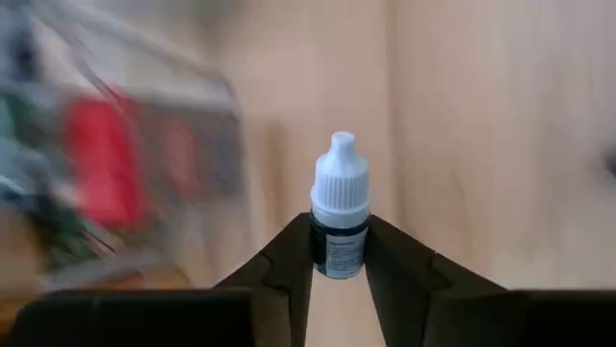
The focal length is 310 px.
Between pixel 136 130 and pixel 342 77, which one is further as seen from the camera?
pixel 342 77

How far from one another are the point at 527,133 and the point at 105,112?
19.9 cm

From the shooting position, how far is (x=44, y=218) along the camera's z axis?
0.602ft

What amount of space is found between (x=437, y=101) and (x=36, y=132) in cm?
20.9

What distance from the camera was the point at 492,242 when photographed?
153mm

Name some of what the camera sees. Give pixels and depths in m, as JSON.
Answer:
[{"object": "white cap", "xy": [339, 194], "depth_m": 0.085}]

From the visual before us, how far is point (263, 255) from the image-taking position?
74mm

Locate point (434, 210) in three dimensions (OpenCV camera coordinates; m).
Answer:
(0.065, 0.018, 0.164)

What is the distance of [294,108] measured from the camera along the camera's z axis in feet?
0.645

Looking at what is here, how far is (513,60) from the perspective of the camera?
0.471ft

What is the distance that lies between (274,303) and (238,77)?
191 mm

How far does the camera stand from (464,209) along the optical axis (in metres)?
0.158

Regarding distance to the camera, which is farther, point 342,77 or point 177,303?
point 342,77

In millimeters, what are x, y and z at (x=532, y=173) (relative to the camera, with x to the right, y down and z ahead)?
(103, -2, 144)

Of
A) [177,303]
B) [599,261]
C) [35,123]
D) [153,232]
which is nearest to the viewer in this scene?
[177,303]

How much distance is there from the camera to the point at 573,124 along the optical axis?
136 millimetres

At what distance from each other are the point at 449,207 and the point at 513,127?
0.048m

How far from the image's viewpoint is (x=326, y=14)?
182mm
